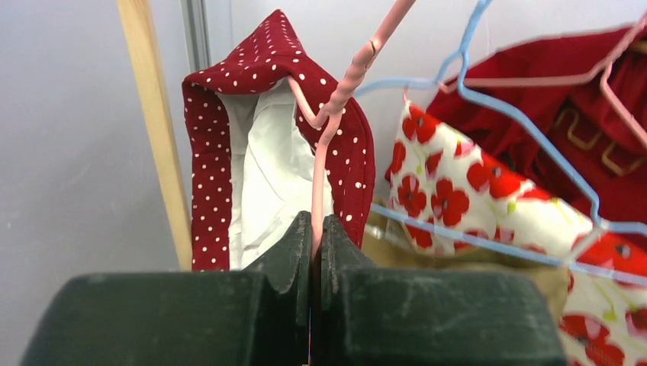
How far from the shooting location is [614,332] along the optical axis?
0.287 m

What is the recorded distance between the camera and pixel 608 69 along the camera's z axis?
0.970ft

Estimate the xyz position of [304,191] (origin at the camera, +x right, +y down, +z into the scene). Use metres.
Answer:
(-0.010, 0.003, 0.174)

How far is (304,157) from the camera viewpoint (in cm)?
17.6

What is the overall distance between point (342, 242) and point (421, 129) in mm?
373

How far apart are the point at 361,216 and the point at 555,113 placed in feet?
1.012

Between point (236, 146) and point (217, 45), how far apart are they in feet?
1.487

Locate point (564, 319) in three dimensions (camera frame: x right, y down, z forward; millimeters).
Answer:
(235, 131, 316)

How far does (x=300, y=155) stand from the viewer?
0.177m

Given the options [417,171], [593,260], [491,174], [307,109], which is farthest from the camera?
[417,171]

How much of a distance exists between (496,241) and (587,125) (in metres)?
0.150

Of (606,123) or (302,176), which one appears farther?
(606,123)

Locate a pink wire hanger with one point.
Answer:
(339, 99)

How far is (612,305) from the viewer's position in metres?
0.283

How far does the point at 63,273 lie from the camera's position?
14.79 inches

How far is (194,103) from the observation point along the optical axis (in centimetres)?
19.7

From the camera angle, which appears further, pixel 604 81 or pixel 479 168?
pixel 479 168

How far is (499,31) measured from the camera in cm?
51.1
